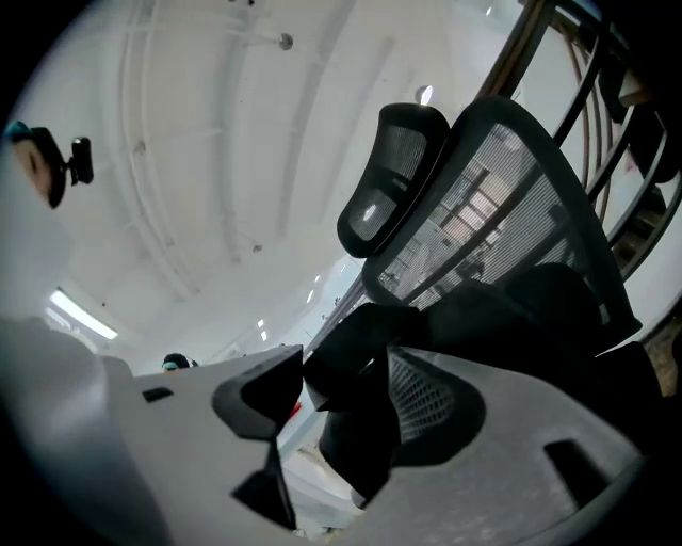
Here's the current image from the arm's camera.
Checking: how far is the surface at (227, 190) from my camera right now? 2.167 m from the camera.
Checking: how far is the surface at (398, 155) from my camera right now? 0.286 m from the camera.
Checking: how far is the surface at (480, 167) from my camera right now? 0.205 m from the camera.
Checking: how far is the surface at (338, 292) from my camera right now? 6.034 m from the camera.
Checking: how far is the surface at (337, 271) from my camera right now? 6.372 m from the camera.
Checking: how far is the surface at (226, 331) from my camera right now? 3.767 m from the camera.
